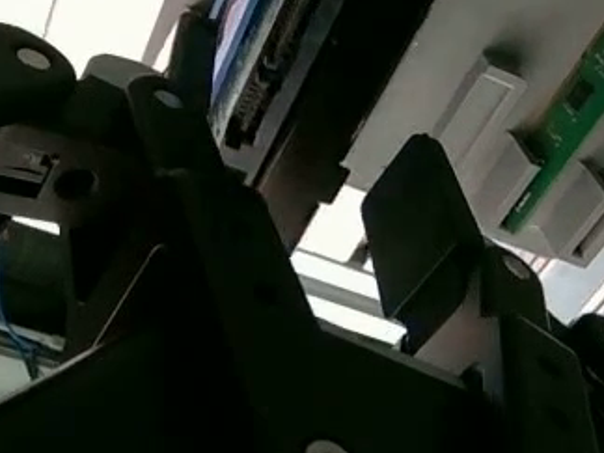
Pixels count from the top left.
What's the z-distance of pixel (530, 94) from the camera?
29.4 cm
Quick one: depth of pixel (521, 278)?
12.3 cm
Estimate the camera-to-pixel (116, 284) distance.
10.1 cm
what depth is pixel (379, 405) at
8.4 cm
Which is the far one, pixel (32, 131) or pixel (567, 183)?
pixel (567, 183)
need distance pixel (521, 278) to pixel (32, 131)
7.9 cm
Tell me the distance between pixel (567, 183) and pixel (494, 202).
3.9 cm
